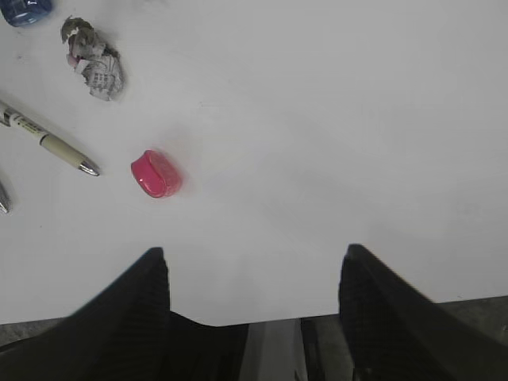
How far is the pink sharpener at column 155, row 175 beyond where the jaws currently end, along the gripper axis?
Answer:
It's 173 mm.
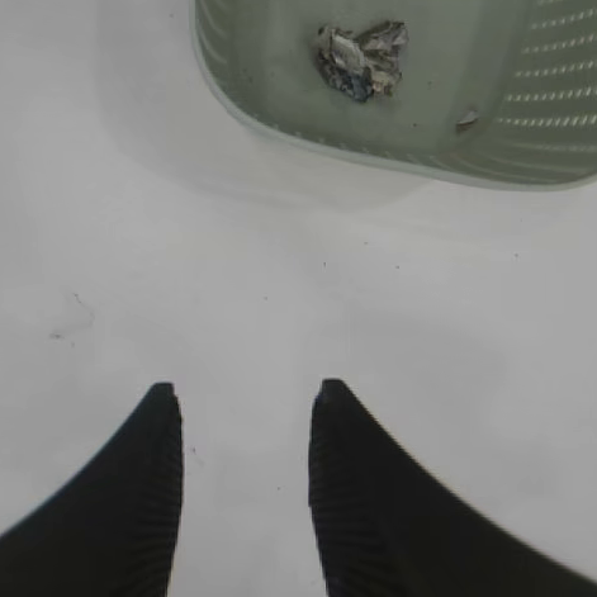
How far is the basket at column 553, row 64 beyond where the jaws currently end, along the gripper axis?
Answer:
It's 159 mm.
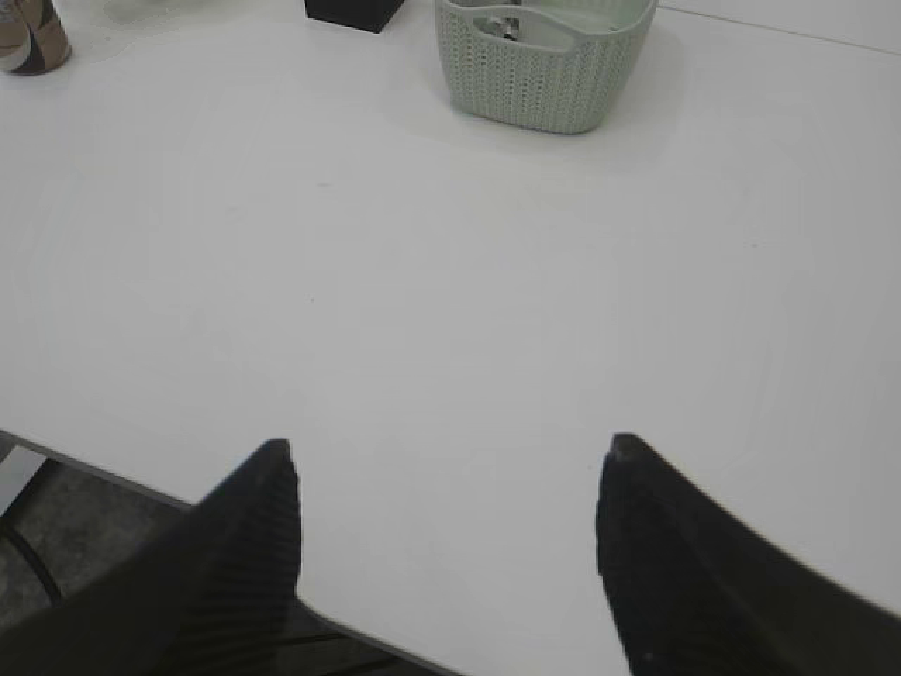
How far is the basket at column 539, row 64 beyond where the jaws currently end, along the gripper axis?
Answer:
It's 395 mm.
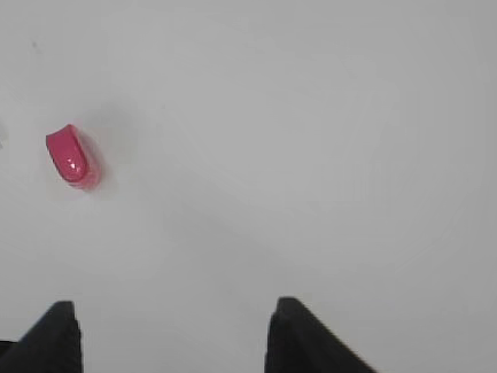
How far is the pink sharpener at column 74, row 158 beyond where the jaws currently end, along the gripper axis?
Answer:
It's 211 mm.
